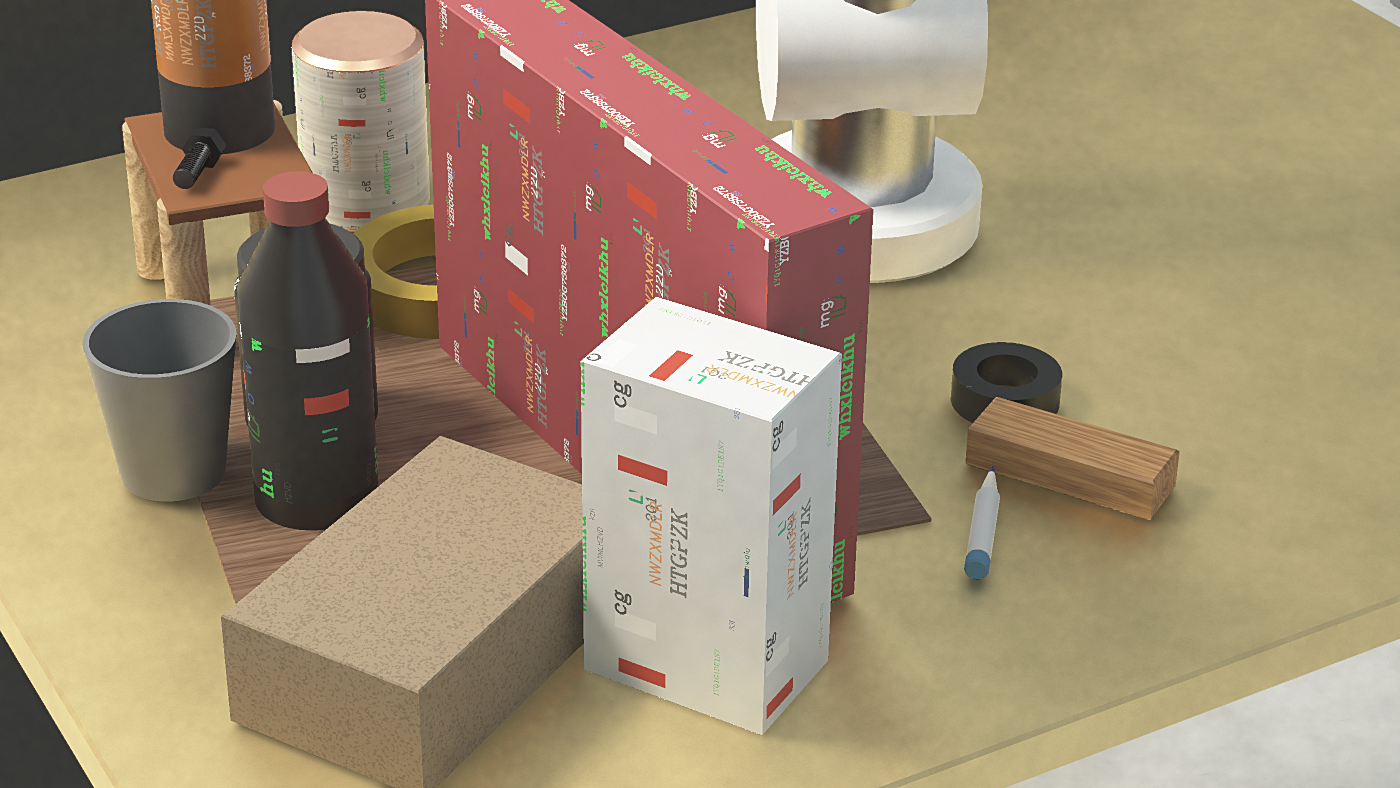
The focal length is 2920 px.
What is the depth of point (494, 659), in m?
1.28
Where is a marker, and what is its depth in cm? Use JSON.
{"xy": [982, 528], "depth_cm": 141.6}
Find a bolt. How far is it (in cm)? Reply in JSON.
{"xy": [198, 156], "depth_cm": 152.8}
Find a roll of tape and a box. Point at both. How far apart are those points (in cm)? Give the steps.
Roll of tape: pixel (1004, 369), depth: about 154.4 cm
Box: pixel (708, 511), depth: about 125.1 cm
Offset across the image: about 17.0 cm
Depth offset = 154.4 - 125.1 = 29.3 cm
Total distance = sqrt(offset across the image^2 + depth offset^2) = sqrt(17.0^2 + 29.3^2) = 33.9 cm
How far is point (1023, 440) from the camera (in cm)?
146.1
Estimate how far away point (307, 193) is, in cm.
135.2
